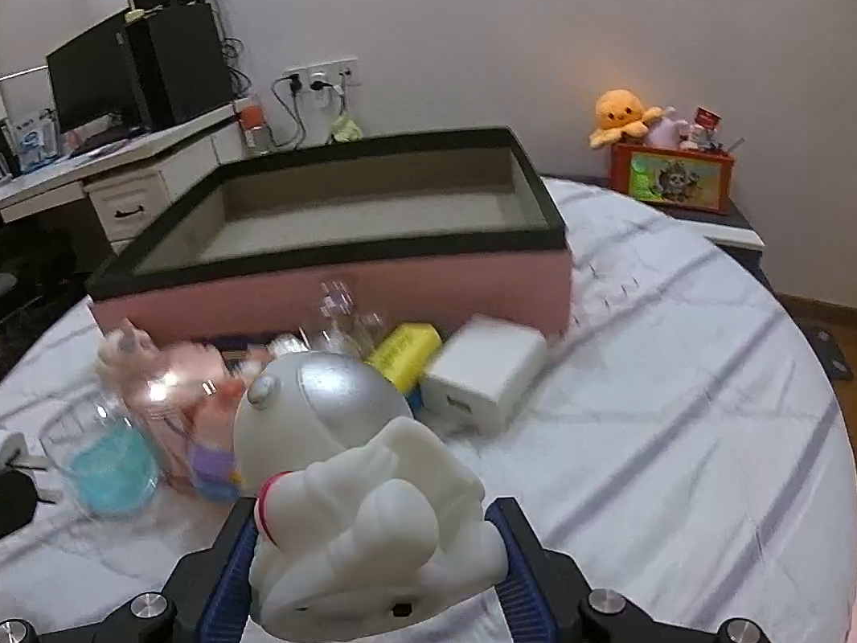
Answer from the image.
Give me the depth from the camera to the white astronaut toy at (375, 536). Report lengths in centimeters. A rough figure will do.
Roughly 8 centimeters.

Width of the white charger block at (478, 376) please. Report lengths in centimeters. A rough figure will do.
My estimate is 4 centimeters.

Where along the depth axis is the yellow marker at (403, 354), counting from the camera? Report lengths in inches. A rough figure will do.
Around 8 inches.

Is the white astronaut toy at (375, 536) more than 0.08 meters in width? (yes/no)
No

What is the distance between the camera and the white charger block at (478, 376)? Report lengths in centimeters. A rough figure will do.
The white charger block at (478, 376) sits about 21 centimeters away.

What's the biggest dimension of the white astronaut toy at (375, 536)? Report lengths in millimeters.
That's around 60 millimeters.

